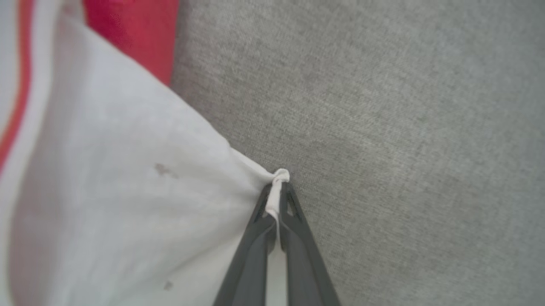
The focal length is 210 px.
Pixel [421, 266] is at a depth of 10 cm.
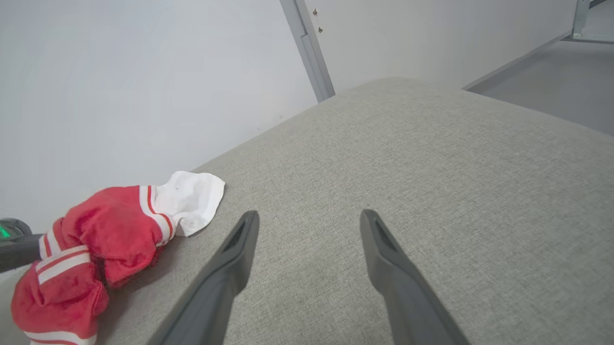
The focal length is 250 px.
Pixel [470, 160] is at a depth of 22 cm.
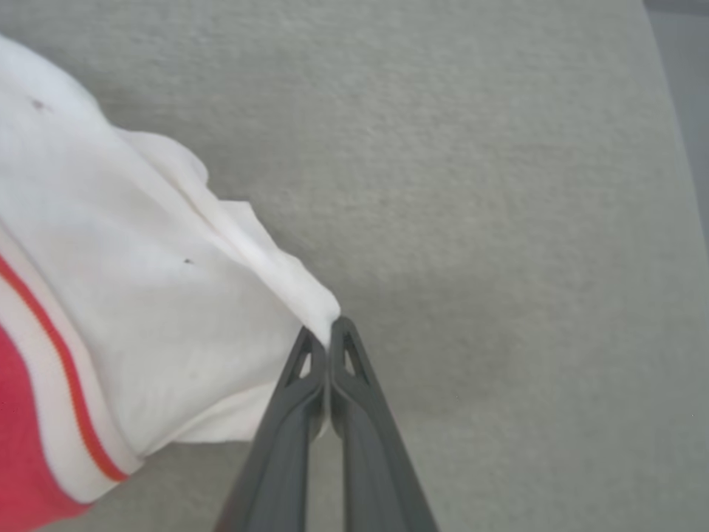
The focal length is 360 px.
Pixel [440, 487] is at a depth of 16 cm.
